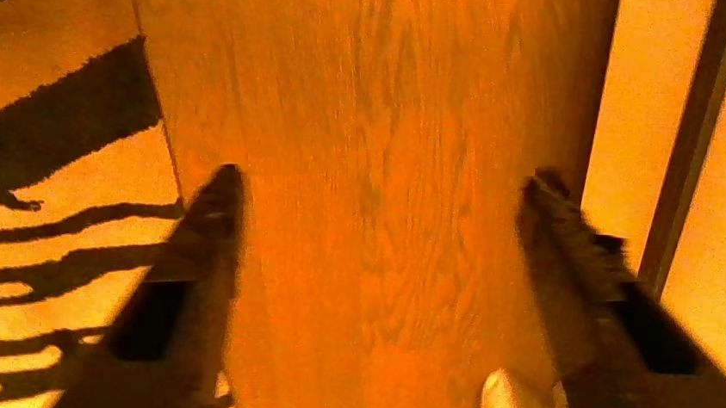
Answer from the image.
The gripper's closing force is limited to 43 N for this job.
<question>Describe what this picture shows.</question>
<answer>Two dark, blurry gripper fingers reach over an orange-brown wooden surface, with a black-and-cream patterned material on the left and a pale strip on the right.</answer>
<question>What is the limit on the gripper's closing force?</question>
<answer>43 N</answer>
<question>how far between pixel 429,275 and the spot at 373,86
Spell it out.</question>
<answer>Eleven inches</answer>
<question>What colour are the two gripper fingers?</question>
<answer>Dark brown to black</answer>
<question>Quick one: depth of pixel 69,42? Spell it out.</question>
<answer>Twenty-two inches</answer>
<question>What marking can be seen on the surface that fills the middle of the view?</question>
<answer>Wood grain</answer>
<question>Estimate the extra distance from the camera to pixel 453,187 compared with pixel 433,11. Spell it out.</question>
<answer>Four inches</answer>
